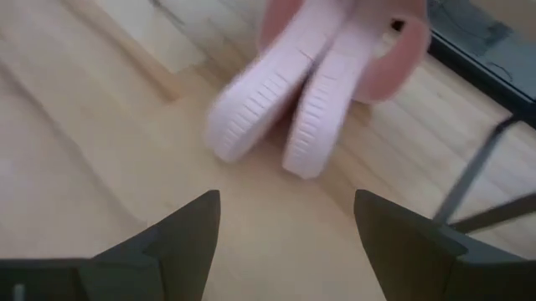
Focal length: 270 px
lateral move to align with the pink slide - Right 1 inch
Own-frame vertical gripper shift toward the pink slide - Up
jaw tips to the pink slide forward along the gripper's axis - 3 inches
